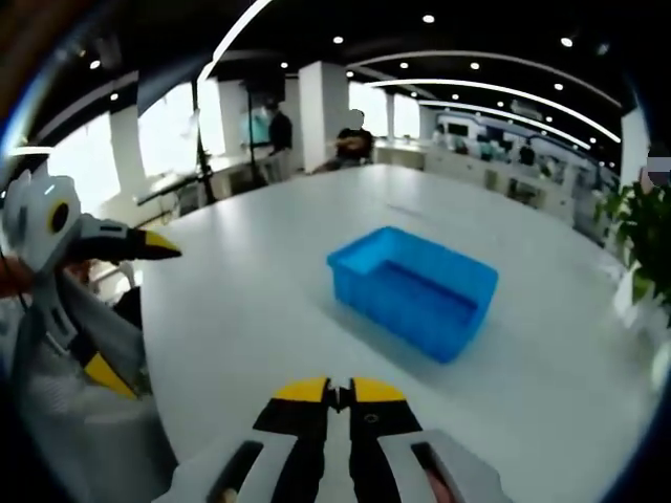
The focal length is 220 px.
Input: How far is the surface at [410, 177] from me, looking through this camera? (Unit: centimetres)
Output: 84.2 cm
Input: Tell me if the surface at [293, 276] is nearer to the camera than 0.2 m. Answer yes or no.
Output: no
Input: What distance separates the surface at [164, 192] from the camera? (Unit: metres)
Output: 0.566 m
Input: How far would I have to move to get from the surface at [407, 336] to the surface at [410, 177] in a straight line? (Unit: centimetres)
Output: 81.0 cm
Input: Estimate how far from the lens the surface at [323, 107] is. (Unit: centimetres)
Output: 297.4 cm
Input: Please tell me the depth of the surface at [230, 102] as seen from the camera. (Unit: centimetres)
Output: 286.5 cm
